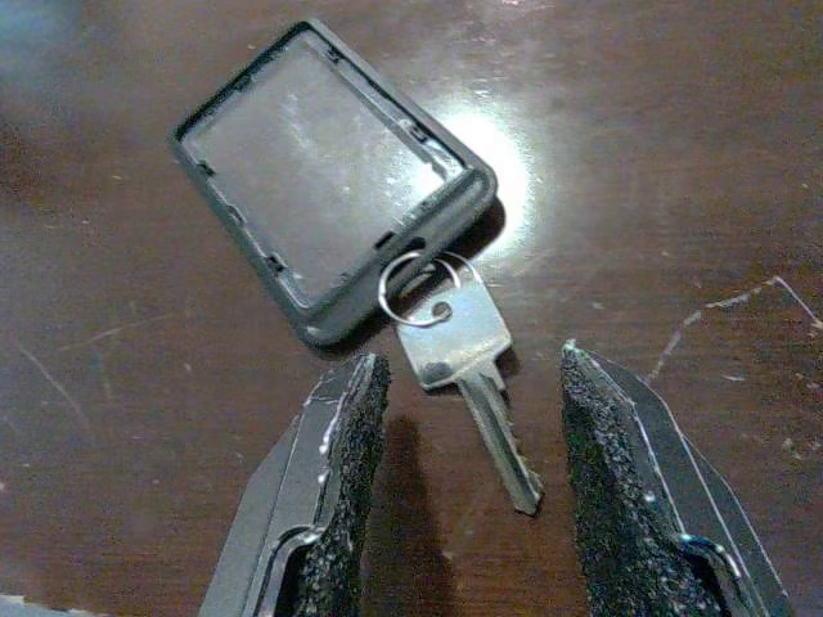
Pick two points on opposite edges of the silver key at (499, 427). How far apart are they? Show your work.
Actual span ~ 5.4 cm
Edge pixels: (433, 295), (538, 505)
Span in pixels = sqrt((538 - 433)**2 + (505 - 295)**2) = 235 px
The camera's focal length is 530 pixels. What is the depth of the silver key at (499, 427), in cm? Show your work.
Distance = focal length * actual span / span in pixels = 530 * 5.4 / 235 = 12.2 cm
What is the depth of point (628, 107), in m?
0.145
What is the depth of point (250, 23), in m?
0.199
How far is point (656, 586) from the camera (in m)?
0.063
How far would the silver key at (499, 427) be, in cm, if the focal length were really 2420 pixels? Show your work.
Distance = focal length * actual span / span in pixels = 2420 * 5.4 / 235 = 55.6 cm
